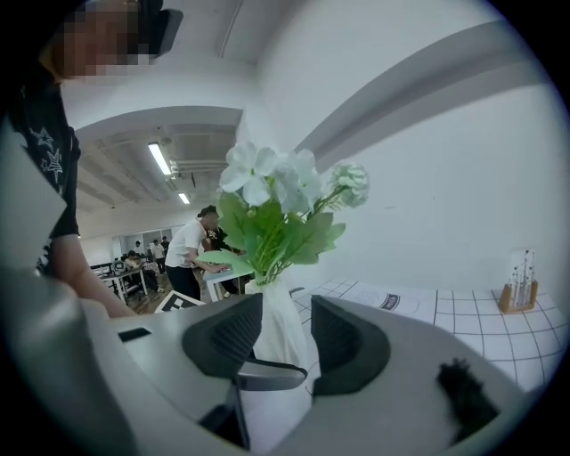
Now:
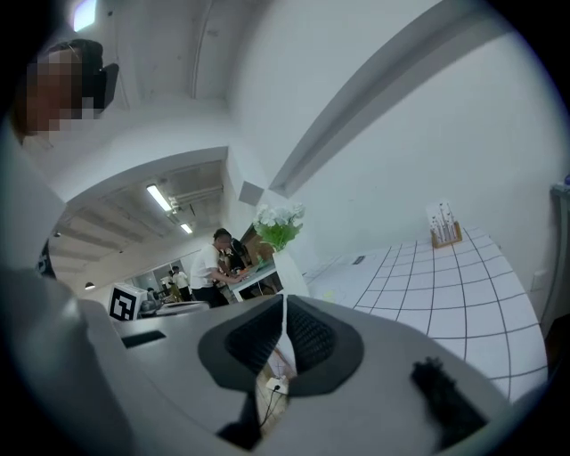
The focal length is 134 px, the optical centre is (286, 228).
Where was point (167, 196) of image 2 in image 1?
[169, 159]
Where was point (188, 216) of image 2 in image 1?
[187, 186]
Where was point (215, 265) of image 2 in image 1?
[195, 246]
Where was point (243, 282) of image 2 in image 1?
[222, 274]
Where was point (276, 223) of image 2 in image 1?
[277, 208]
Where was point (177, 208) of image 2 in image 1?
[177, 174]
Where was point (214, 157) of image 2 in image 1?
[225, 121]
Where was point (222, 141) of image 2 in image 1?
[238, 103]
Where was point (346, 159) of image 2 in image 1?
[400, 150]
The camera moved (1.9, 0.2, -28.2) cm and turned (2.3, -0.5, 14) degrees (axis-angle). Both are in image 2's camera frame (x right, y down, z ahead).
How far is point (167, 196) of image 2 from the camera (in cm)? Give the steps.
Same point in image 1: (169, 159)
Lens distortion: too large to triangulate
Depth: about 251.2 cm
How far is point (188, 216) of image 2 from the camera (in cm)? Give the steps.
Same point in image 1: (187, 186)
Lens distortion: too large to triangulate
Depth: about 417.6 cm
